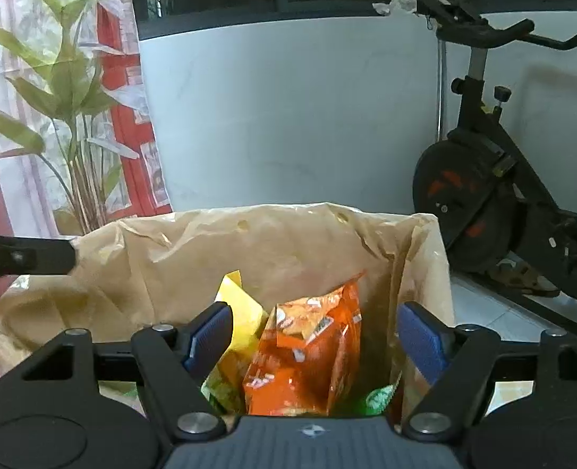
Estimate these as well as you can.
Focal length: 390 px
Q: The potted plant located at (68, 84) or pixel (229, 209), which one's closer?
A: pixel (229, 209)
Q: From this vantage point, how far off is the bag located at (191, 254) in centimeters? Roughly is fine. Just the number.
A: 36
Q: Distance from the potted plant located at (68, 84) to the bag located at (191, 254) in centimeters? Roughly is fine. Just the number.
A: 50
